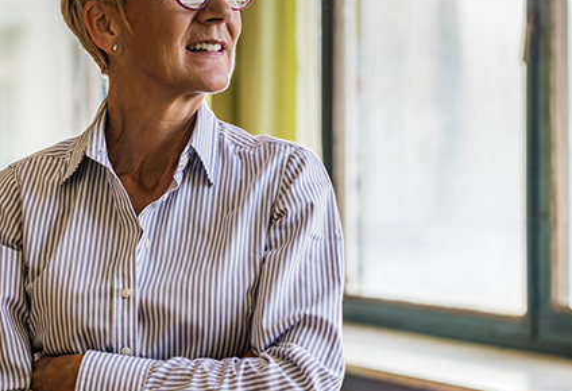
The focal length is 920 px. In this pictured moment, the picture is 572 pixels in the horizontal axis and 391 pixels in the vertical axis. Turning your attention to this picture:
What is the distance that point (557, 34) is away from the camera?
2336 millimetres

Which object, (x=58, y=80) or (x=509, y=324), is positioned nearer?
(x=509, y=324)

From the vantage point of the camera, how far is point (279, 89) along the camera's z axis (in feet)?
8.49

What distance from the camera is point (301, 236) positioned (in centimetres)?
132

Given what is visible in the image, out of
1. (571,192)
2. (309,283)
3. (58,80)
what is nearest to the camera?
(309,283)

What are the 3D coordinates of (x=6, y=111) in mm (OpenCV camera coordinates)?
(-1343, -405, 4472)

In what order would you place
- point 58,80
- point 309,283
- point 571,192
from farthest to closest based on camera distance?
point 58,80 → point 571,192 → point 309,283

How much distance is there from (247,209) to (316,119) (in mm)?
1248

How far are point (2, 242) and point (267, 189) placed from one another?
40 centimetres

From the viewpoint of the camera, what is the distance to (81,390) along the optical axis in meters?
1.28

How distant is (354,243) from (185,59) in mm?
1597

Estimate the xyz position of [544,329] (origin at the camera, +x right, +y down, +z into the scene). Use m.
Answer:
(0.67, 0.35, 2.39)

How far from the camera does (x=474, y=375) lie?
220 centimetres

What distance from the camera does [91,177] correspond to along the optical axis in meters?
1.42

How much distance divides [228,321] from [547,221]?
51.2 inches

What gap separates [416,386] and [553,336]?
413 millimetres

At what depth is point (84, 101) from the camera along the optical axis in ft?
13.3

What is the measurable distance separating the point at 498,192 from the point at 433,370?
0.58 m

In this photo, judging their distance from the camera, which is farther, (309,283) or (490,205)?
(490,205)

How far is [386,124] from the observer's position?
2.86 meters

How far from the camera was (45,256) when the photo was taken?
1.37m

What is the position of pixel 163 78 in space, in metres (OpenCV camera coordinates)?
(-0.18, -0.17, 1.38)

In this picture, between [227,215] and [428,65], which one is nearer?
[227,215]
